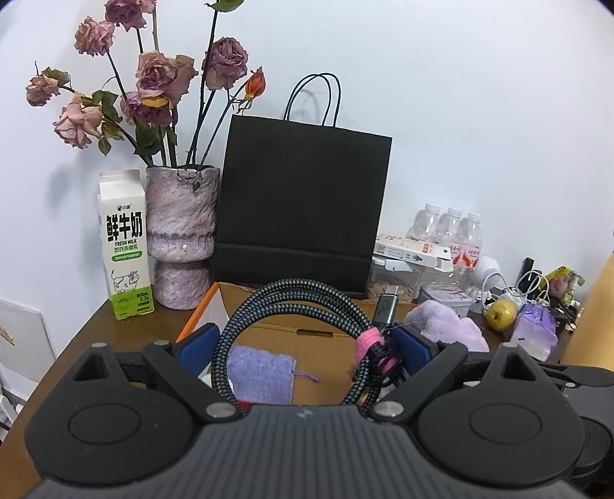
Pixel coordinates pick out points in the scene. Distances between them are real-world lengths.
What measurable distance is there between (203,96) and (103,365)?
0.391 metres

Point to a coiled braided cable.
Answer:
(269, 307)

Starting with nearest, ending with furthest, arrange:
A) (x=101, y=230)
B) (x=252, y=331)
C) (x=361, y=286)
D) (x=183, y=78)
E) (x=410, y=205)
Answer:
1. (x=183, y=78)
2. (x=101, y=230)
3. (x=252, y=331)
4. (x=361, y=286)
5. (x=410, y=205)

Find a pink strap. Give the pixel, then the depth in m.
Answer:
(368, 342), 0.128 m

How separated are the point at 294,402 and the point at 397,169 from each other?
1.521 feet

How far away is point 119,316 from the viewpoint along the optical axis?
0.387m

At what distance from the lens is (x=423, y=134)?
521mm

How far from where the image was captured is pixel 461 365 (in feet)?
0.264

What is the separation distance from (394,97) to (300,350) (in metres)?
0.498

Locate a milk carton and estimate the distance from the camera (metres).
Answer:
(125, 246), 0.368 metres

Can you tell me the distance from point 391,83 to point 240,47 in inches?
13.01

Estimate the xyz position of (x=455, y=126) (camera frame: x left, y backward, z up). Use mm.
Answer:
(-328, -518, 282)

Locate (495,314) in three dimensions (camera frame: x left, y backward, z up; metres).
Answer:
(-0.399, -0.498, -0.124)

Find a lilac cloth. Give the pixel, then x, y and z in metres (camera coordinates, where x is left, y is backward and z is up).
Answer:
[261, 374], at (0.055, -0.332, -0.148)

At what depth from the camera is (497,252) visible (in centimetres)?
63.2

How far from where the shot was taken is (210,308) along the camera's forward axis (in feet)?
1.227

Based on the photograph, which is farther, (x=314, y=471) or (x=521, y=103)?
(x=521, y=103)

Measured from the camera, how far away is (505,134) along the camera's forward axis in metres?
0.531

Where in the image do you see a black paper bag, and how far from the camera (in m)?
(303, 200), 0.428 m

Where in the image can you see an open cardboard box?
(292, 319)

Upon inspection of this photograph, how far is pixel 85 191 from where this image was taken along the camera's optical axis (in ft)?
1.531

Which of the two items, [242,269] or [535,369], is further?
[242,269]

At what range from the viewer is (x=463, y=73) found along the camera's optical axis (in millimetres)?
476
